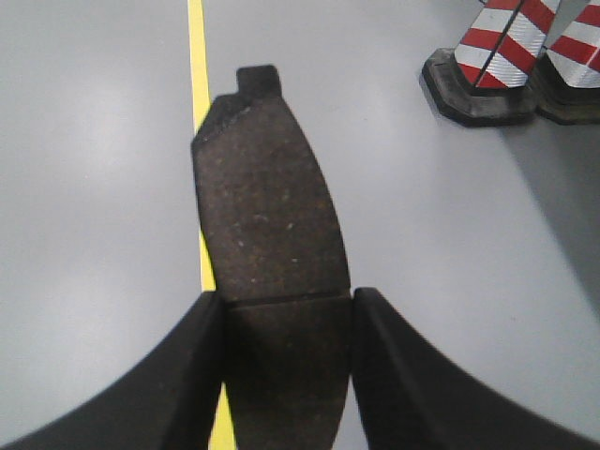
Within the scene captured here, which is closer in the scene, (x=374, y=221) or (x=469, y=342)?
(x=469, y=342)

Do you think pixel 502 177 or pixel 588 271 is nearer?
pixel 588 271

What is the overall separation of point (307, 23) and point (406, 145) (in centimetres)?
66.8

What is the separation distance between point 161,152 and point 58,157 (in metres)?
0.28

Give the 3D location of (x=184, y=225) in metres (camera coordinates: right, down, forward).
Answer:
(-0.276, 0.056, 1.221)

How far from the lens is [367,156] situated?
1.43 metres

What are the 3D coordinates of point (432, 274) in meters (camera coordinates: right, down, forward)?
(0.381, 0.184, 1.223)

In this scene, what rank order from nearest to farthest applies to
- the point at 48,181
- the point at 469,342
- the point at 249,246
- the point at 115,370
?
1. the point at 249,246
2. the point at 115,370
3. the point at 469,342
4. the point at 48,181

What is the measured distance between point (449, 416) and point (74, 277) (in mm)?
1178

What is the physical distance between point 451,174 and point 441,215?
0.543 ft

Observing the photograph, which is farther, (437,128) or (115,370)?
(437,128)

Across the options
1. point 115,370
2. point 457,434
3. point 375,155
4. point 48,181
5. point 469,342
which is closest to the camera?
point 457,434

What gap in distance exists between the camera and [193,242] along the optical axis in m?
1.20

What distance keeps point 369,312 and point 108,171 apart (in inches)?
51.02

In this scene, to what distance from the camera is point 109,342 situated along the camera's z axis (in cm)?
103.7

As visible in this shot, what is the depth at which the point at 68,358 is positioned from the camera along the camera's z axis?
101.0cm

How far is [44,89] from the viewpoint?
143.9cm

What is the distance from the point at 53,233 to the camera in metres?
1.17

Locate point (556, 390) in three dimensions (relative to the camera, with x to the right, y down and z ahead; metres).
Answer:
(0.627, 0.435, 1.085)

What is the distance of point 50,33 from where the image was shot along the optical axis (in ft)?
5.22

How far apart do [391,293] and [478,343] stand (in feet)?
0.77

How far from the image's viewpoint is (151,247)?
1176 mm

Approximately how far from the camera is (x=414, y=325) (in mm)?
1131
